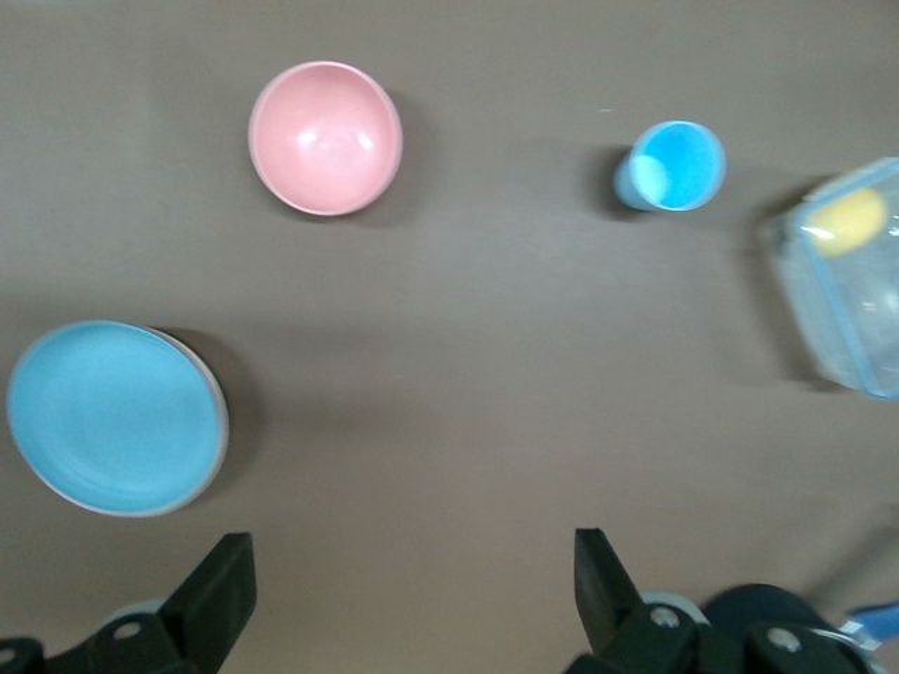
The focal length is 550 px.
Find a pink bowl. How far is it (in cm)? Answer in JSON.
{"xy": [326, 132], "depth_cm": 52.9}
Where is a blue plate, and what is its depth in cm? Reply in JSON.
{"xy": [117, 410], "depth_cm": 55.0}
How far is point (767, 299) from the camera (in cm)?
56.0
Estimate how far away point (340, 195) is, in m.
0.533
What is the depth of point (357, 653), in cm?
60.3
